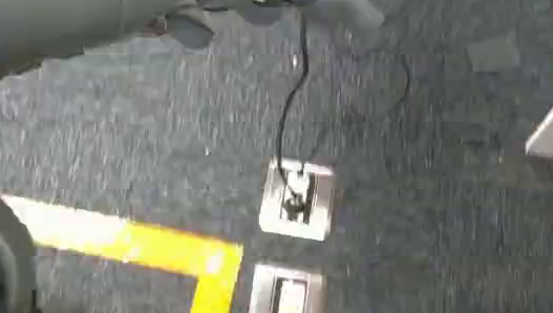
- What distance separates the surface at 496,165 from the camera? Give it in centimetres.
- 93.1 centimetres
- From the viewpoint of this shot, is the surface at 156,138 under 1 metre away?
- yes
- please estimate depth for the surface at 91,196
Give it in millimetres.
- 740 millimetres
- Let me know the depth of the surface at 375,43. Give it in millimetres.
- 918 millimetres
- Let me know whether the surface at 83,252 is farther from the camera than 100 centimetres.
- no
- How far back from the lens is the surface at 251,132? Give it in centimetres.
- 83.2 centimetres
